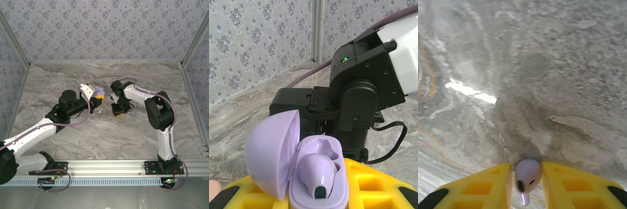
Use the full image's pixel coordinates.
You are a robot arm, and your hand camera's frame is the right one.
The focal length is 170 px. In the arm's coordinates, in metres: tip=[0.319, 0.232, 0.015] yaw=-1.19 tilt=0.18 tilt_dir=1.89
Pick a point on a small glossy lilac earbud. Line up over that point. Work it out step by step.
Small glossy lilac earbud: at (528, 173)
Spot straight below the gripper: (527, 168)
Offset right in the image ≈ 0.002 m
Offset up in the image ≈ 0.006 m (measured parallel to the ground, though from here the point appears below the landing spot)
Image right, in the arm's axes = (cos(yaw), sin(yaw)) = (cos(-1.19), sin(-1.19)) = (0.372, -0.928)
Image up, in the arm's axes = (-sin(yaw), cos(yaw)) = (0.928, 0.372)
Move = offset right × image right + offset up × image up = 0.002 × (0.372, -0.928) + 0.006 × (0.928, 0.372) = (0.006, 0.000) m
Goal = tip + move = (0.319, 0.232) + (0.006, 0.000) = (0.325, 0.232) m
Distance to move = √(0.006² + 0.000²) = 0.006 m
Lined up before the move (within 0.02 m)? 0.006 < 0.02, so yes
